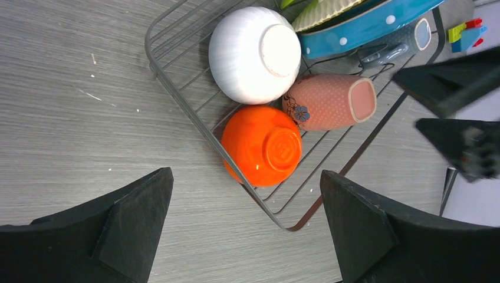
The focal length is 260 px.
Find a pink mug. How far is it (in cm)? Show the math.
Position in the image: (328, 99)
Opposite edges: (282, 104), (376, 100)
Apparent size = √((376 − 282)² + (104 − 100)²) = 94 px
Real size ≈ 11.7 cm
Distance = focal length × real size / apparent size = 260 × 11.7 / 94 = 32.4 cm
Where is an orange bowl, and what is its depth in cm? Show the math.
Position in the image: (261, 135)
Opposite edges: (240, 110), (288, 176)
Apparent size = √((288 − 240)² + (176 − 110)²) = 82 px
Real size ≈ 10.1 cm
Distance = focal length × real size / apparent size = 260 × 10.1 / 82 = 32.0 cm
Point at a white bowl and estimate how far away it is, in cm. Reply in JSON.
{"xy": [254, 47], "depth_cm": 26.5}
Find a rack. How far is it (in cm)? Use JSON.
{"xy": [179, 30], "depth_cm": 30.6}
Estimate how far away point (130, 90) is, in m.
0.285
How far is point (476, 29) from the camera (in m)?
0.602
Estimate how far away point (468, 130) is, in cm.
20.1
